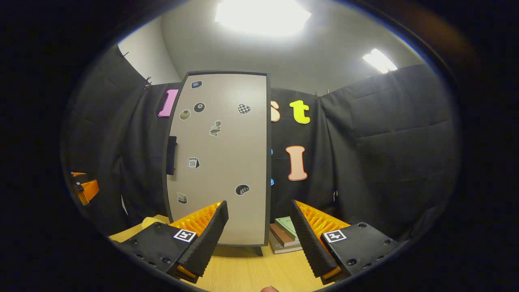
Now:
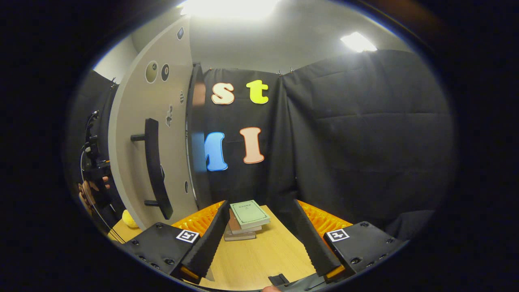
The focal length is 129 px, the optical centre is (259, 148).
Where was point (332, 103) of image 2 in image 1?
[367, 123]
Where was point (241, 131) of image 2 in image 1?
[287, 149]
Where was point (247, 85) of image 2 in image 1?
[290, 104]
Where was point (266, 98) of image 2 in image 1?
[308, 118]
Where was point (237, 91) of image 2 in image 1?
[282, 110]
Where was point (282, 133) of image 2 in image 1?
[324, 151]
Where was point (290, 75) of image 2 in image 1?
[328, 96]
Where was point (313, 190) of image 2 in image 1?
[350, 204]
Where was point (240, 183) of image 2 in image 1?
[284, 197]
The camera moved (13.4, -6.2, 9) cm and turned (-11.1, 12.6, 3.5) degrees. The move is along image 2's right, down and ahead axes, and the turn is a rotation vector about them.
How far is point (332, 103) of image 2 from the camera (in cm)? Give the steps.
Same point in image 1: (367, 123)
Lens distortion: too large to triangulate
Estimated depth ≈ 66.9 cm
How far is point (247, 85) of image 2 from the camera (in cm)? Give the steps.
Same point in image 1: (290, 104)
Lens distortion: too large to triangulate
Estimated depth ≈ 95.3 cm
